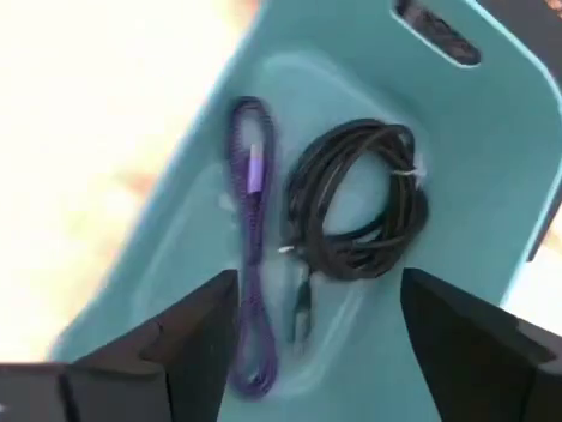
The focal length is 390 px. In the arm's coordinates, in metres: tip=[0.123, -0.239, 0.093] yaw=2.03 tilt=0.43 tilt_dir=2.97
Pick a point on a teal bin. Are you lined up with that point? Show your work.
Teal bin: pixel (333, 60)
Where the gripper would land: (254, 250)
Offset right in the picture: about 0.040 m
Offset up in the picture: about 0.099 m
Picture right, in the arm's axes = (cos(yaw), sin(yaw)) = (cos(2.03), sin(2.03)) = (-0.443, 0.896)
Picture up, in the arm's axes = (-sin(yaw), cos(yaw)) = (-0.896, -0.443)
Move = offset right * picture right + offset up * picture up = 0.040 * (-0.443, 0.896) + 0.099 * (-0.896, -0.443) = (-0.106, -0.008) m
New position = tip + move = (0.123, -0.239) + (-0.106, -0.008) = (0.017, -0.247) m
Length of the move = sqrt((-0.106)^2 + (-0.008)^2) = 0.106 m
Lined up (within 0.02 m)? 0.106 >= 0.02, so no
